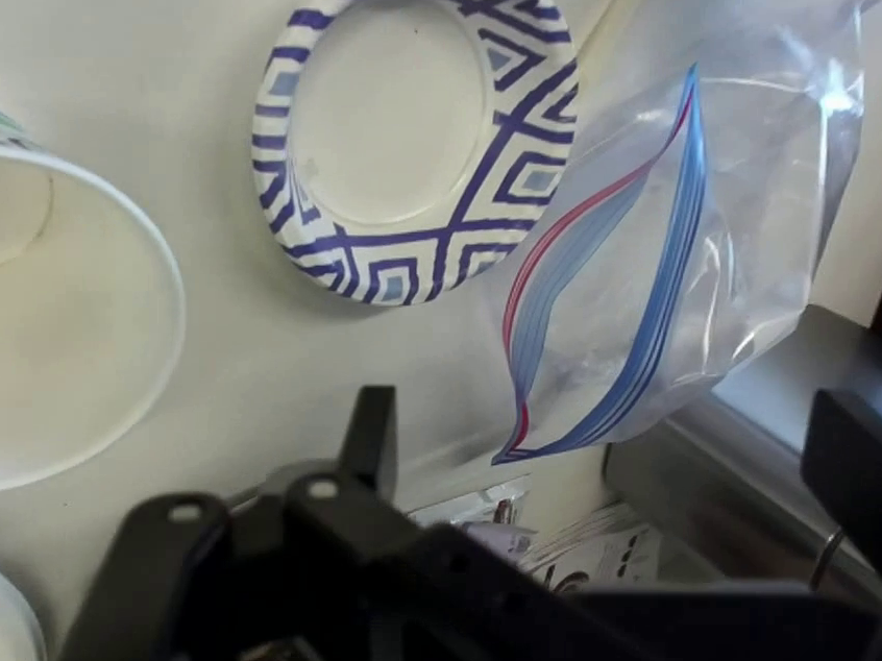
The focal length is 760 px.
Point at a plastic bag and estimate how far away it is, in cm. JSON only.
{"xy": [651, 289], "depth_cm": 35.9}
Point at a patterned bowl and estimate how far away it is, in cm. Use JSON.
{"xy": [395, 261], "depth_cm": 34.5}
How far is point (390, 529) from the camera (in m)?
0.10
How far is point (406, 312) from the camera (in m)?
0.39
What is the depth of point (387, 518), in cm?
10.5
